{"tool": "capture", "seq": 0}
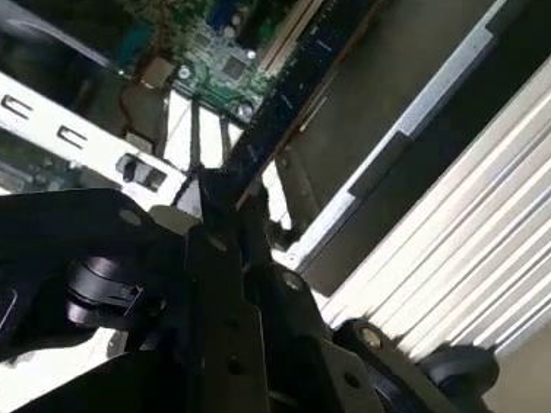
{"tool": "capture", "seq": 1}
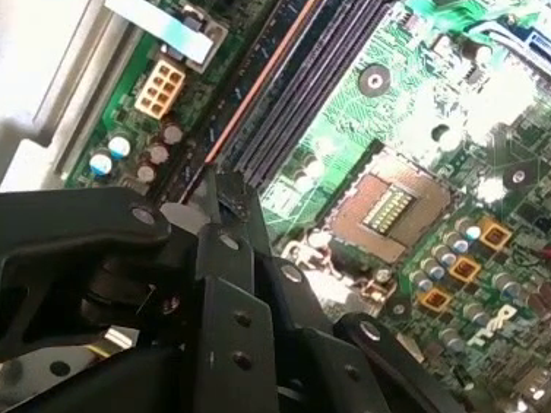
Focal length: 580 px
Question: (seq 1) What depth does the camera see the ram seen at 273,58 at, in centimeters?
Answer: The depth is 17 cm.

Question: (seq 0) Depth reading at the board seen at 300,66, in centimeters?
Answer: 15 cm or so.

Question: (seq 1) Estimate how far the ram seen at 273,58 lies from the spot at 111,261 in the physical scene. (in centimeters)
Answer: I get 9 cm.

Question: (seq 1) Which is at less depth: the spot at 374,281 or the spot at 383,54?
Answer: Should be the spot at 383,54.

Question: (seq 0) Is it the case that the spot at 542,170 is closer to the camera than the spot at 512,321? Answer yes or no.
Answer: yes

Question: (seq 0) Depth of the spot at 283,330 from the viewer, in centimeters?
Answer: 11 cm or so.

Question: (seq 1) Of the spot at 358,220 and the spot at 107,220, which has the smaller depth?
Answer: That's the spot at 107,220.

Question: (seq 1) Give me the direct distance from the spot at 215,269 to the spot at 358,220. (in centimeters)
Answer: 14 cm or so.

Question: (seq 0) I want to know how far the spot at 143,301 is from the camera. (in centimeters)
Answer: About 11 cm from the camera.

